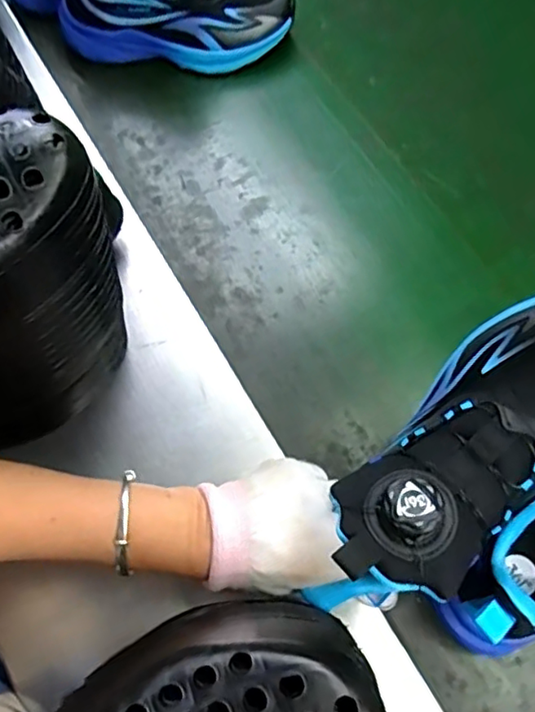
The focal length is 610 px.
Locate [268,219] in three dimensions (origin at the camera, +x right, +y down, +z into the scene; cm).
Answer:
(-0.1, -12.0, 55.7)

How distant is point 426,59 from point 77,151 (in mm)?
463

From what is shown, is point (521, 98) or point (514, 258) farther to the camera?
point (521, 98)

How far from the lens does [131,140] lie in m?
0.60

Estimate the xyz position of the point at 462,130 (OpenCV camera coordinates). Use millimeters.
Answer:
(180, -208, 600)

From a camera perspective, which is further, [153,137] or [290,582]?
[153,137]

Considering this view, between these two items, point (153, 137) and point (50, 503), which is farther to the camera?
point (153, 137)

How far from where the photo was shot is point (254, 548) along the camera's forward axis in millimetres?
349

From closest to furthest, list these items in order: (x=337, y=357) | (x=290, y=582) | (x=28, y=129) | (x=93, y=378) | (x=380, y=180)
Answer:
1. (x=28, y=129)
2. (x=290, y=582)
3. (x=93, y=378)
4. (x=337, y=357)
5. (x=380, y=180)

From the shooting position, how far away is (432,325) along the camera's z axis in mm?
516

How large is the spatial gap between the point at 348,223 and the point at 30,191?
32.2cm

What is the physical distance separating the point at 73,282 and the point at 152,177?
0.26m

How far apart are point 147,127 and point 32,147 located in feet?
1.07

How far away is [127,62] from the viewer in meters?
0.63

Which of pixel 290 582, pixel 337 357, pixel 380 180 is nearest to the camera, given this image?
pixel 290 582

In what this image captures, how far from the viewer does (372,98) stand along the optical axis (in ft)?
2.01

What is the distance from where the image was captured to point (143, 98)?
62.2 cm

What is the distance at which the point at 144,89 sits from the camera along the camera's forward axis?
2.053 ft

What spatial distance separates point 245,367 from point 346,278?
119 mm

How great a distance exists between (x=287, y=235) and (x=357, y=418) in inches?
6.95

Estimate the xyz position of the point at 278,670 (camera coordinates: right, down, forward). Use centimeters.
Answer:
(0.4, 13.3, 24.6)

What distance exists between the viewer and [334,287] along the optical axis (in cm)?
53.1

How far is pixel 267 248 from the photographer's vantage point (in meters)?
0.55
